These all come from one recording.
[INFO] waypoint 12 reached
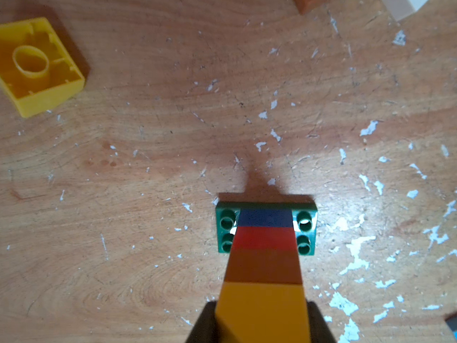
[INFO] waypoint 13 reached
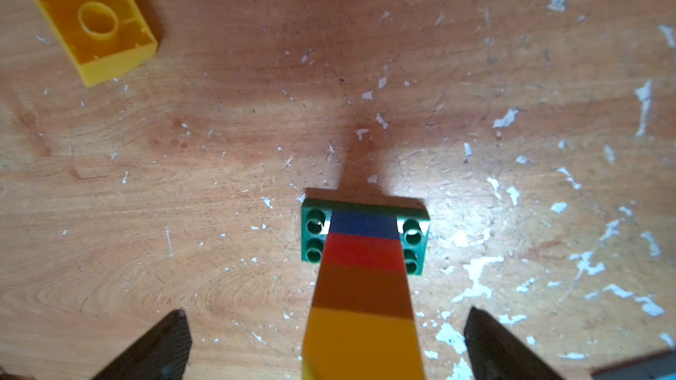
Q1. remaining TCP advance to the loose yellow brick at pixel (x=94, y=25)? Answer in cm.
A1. 6.9 centimeters

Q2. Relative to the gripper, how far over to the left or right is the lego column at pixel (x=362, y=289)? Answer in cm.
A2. right: 1.3 centimeters

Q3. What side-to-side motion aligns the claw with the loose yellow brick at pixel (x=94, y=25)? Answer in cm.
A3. left: 9.8 centimeters

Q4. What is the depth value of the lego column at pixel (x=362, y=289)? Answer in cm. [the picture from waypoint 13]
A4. 9.5 centimeters

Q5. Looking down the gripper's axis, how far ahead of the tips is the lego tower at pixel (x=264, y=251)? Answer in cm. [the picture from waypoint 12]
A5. 2.1 centimeters

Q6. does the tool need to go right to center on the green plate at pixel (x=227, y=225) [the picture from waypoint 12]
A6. no

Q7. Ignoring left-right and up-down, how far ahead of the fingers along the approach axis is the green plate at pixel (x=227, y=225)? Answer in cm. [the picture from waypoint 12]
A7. 6.0 centimeters

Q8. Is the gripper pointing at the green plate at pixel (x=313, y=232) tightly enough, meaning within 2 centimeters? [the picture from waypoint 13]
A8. yes

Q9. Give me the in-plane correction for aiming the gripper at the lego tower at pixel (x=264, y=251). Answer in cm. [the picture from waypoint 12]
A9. right: 0.3 centimeters, then up: 1.0 centimeters

